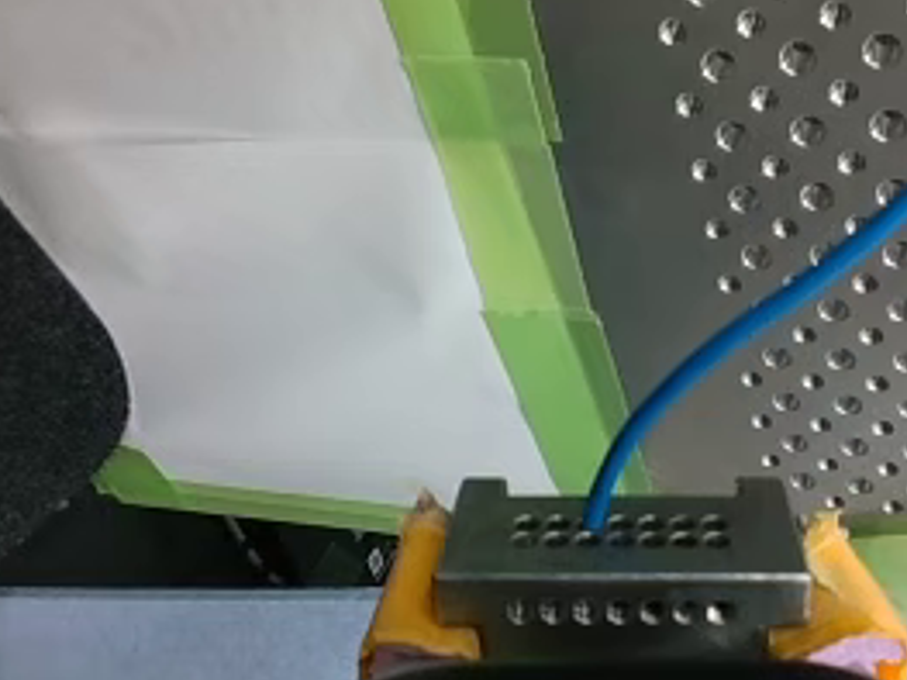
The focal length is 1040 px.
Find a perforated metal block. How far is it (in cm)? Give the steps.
Pixel: (670, 588)
Edges: (443, 569), (805, 569)
Size in pixels = 805 - 443 = 362 px
Physical size ≈ 4.0 cm
Distance = focal length * physical size / size in pixels = 1040 * 4.0 / 362 = 11.5 cm
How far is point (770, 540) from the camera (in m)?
0.120
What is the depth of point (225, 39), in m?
0.318
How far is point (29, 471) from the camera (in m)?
0.498
